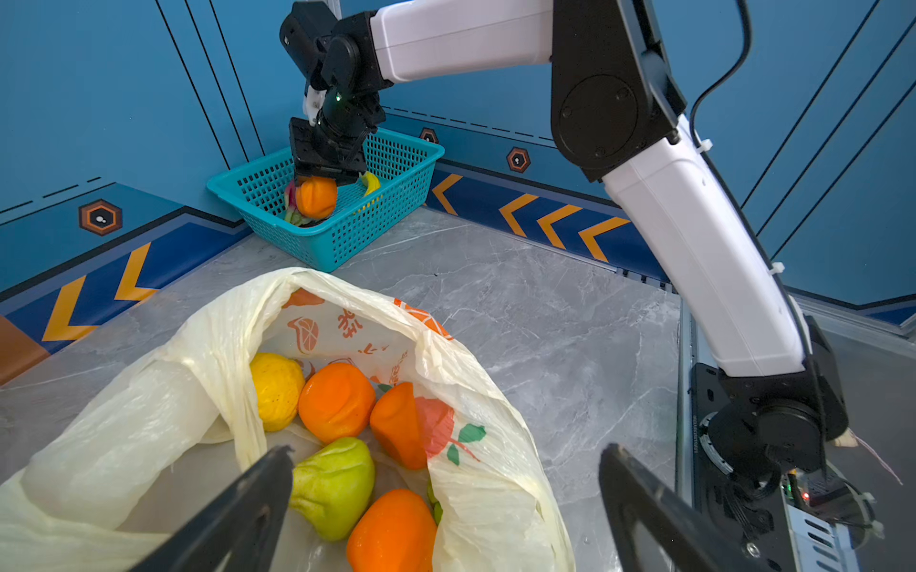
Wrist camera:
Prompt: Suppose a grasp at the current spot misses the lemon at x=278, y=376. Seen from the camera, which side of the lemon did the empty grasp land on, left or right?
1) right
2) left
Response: 1

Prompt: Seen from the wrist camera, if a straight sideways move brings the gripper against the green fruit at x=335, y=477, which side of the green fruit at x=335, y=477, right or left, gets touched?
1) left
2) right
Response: 2

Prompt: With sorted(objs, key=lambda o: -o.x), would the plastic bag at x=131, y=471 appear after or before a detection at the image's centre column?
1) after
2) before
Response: 1

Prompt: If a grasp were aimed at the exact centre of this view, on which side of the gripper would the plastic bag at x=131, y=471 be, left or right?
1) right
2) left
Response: 2

